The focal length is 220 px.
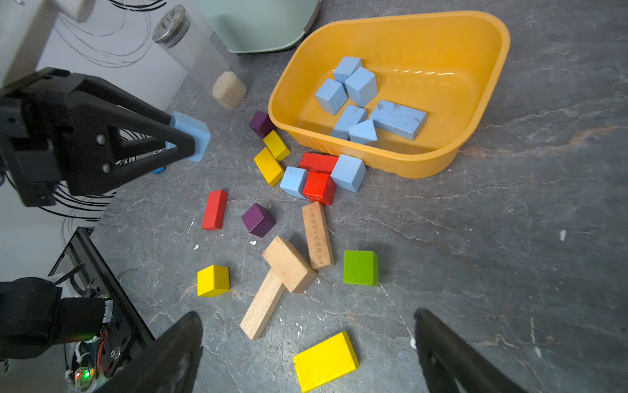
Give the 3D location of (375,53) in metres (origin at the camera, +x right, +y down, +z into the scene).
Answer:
(0.094, -0.183, 0.305)

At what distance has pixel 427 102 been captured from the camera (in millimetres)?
271

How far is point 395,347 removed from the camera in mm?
205

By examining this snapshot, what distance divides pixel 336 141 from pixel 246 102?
0.941ft

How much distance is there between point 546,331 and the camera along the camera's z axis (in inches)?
6.63

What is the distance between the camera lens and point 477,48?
0.231 m

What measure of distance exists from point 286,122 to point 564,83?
308 mm

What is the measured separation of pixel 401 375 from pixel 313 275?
0.115m

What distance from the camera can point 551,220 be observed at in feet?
0.619

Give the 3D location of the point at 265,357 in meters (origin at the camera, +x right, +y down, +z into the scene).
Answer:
(-0.048, 0.174, 0.254)

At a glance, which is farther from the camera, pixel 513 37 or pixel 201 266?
pixel 201 266

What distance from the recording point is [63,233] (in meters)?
0.558

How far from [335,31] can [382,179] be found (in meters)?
0.207

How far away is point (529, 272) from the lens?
0.184 metres

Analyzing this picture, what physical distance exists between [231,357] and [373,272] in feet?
0.676

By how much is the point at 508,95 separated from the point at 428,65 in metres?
0.092

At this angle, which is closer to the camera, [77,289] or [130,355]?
[130,355]

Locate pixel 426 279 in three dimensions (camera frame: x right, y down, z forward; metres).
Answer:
(0.116, 0.076, 0.213)

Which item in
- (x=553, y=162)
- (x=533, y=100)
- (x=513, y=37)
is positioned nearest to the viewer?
(x=553, y=162)

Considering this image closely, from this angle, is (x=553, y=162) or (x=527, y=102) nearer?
(x=553, y=162)

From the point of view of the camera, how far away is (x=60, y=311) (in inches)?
13.17

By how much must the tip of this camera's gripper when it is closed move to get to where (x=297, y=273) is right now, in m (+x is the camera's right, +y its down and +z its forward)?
(-0.011, 0.029, 0.145)

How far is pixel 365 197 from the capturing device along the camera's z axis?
26.8cm

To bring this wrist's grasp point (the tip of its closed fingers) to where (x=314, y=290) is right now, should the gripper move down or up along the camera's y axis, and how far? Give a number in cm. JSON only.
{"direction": "down", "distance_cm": 5.2}

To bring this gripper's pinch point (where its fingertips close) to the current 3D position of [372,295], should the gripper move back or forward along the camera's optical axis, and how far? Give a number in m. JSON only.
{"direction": "forward", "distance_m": 0.133}

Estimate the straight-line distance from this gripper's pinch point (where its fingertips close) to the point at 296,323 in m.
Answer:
0.179

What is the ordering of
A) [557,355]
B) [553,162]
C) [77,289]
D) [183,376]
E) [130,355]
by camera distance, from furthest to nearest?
1. [77,289]
2. [130,355]
3. [553,162]
4. [557,355]
5. [183,376]
